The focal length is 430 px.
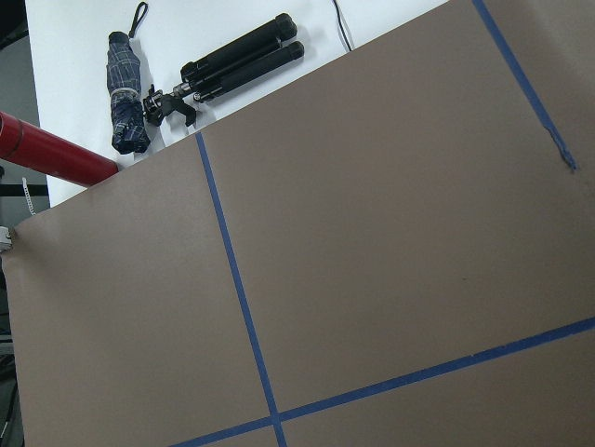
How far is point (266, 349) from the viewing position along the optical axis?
528 millimetres

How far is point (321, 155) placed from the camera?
0.551 metres

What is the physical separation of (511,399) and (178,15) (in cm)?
81.0

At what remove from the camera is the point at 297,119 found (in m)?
0.571

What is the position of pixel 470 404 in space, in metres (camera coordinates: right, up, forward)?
(0.176, -0.182, 0.440)

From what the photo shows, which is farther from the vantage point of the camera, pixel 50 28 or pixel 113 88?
pixel 50 28

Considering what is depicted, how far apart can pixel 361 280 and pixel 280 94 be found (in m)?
0.275

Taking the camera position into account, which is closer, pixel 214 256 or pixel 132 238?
pixel 214 256

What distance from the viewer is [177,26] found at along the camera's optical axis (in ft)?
2.645

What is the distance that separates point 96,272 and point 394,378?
0.447m

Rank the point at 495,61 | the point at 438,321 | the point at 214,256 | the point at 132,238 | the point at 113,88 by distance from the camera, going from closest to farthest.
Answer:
the point at 438,321, the point at 495,61, the point at 214,256, the point at 132,238, the point at 113,88

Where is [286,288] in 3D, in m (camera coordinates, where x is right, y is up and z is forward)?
(-0.014, -0.076, 0.533)

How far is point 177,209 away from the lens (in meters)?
0.611

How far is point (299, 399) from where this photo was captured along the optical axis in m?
0.503

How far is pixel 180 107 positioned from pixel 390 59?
1.192ft

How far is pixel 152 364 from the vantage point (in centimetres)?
57.8

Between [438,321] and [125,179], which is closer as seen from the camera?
[438,321]

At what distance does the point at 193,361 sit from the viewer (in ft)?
1.830

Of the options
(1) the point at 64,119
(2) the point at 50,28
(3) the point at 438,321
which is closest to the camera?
(3) the point at 438,321

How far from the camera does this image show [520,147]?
0.470m

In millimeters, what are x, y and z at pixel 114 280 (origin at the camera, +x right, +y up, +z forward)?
(-264, -79, 624)

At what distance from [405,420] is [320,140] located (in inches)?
13.45

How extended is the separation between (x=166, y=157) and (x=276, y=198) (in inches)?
7.50
